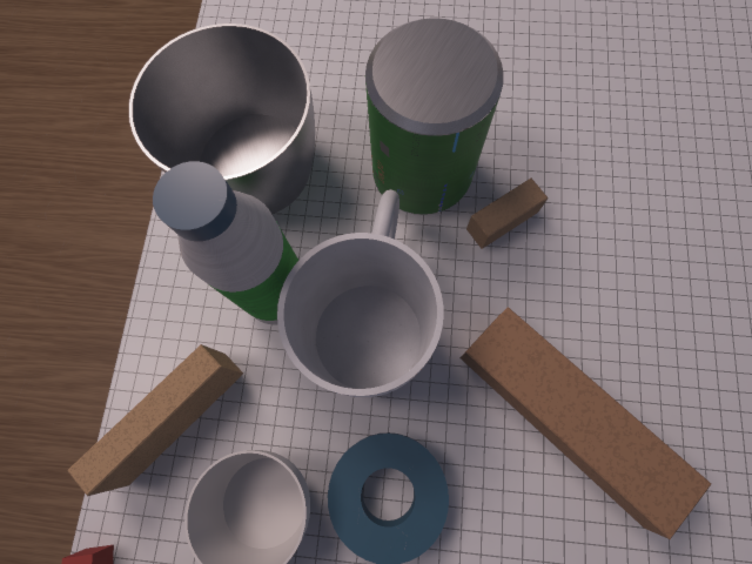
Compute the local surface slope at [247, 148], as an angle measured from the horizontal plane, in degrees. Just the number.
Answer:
0
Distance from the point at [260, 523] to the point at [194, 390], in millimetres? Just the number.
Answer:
92
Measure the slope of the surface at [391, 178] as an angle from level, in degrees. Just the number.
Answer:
90
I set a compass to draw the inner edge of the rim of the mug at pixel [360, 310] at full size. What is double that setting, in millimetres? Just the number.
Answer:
78
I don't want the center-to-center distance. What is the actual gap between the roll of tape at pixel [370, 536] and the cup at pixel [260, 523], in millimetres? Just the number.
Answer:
10
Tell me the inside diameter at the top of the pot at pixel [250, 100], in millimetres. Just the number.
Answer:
105
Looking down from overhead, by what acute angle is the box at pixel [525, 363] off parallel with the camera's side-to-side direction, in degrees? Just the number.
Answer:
44
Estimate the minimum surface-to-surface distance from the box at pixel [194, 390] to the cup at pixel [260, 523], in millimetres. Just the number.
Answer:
37
